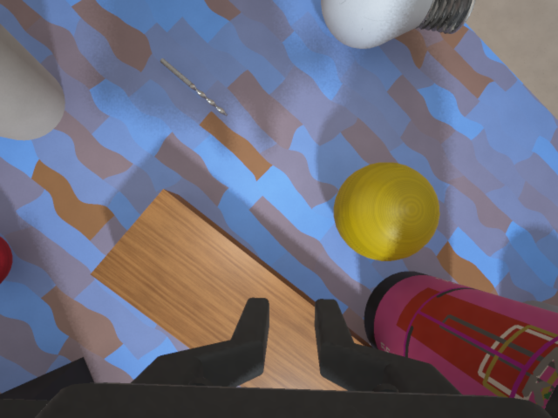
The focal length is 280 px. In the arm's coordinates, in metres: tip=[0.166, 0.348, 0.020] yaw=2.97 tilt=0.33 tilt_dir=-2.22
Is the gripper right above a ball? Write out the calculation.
Ball: pixel (386, 211)
Spot straight below the gripper: (277, 285)
Error right in the picture ≈ 0.051 m
Error up in the picture ≈ 0.039 m
Picture right, in the arm's axes = (cos(yaw), sin(yaw)) = (cos(2.97), sin(2.97)) = (-0.985, 0.171)
Picture up, in the arm's axes = (-sin(yaw), cos(yaw)) = (-0.171, -0.985)
Move = error right × picture right + error up × picture up = 0.051 × (-0.985, 0.171) + 0.039 × (-0.171, -0.985) = (-0.057, -0.030) m
New position = tip + move = (0.166, 0.348) + (-0.057, -0.030) = (0.109, 0.318) m
Distance to move = √((-0.057)² + (-0.030)²) = 0.064 m
Lined up (within 0.02 m)? 0.064 ≥ 0.02, so no
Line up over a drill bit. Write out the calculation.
Drill bit: pixel (191, 84)
Spot straight below the gripper: (277, 285)
Error right in the picture ≈ -0.052 m
Error up in the picture ≈ 0.121 m
Picture right, in the arm's axes = (cos(yaw), sin(yaw)) = (cos(2.97), sin(2.97)) = (-0.985, 0.171)
Picture up, in the arm's axes = (-sin(yaw), cos(yaw)) = (-0.171, -0.985)
Move = error right × picture right + error up × picture up = -0.052 × (-0.985, 0.171) + 0.121 × (-0.171, -0.985) = (0.031, -0.128) m
New position = tip + move = (0.166, 0.348) + (0.031, -0.128) = (0.197, 0.220) m
Distance to move = √(0.031² + (-0.128)²) = 0.132 m
Already lined up (within 0.02 m)? 0.132 ≥ 0.02, so no
